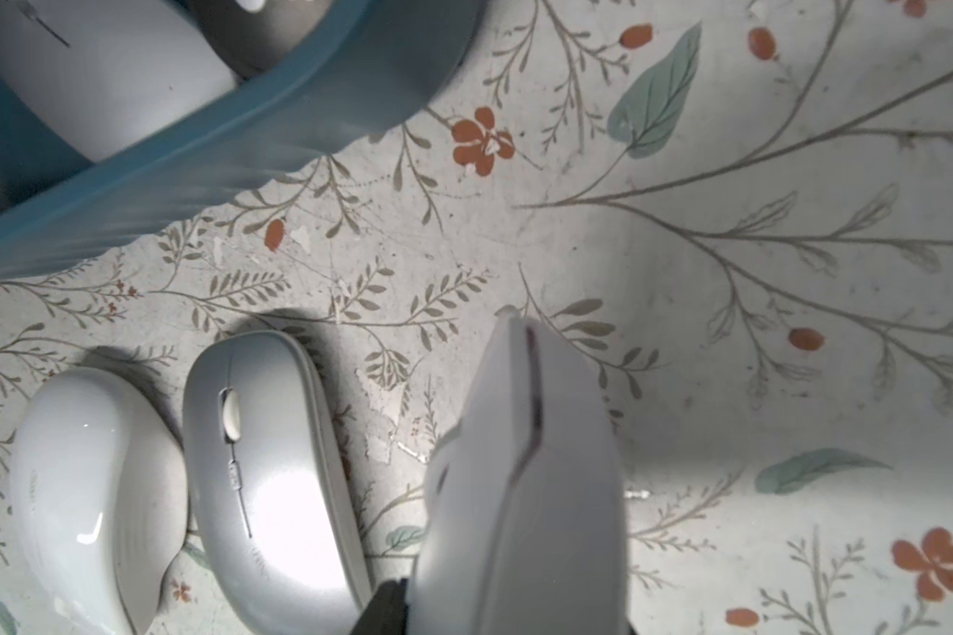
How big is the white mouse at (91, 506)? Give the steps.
Real size ≈ 8.5 cm
Edges: (53, 605), (137, 390)
Size in pixels = √((137 − 53)² + (605 − 390)²) = 231 px
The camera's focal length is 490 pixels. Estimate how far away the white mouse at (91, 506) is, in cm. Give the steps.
Depth = focal length × real size ÷ size in pixels = 490 × 8.5 ÷ 231 = 18.0 cm
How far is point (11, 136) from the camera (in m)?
0.20
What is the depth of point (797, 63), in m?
0.12
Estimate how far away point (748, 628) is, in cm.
14.3
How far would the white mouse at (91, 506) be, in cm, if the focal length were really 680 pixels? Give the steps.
Depth = focal length × real size ÷ size in pixels = 680 × 8.5 ÷ 231 = 25.0 cm
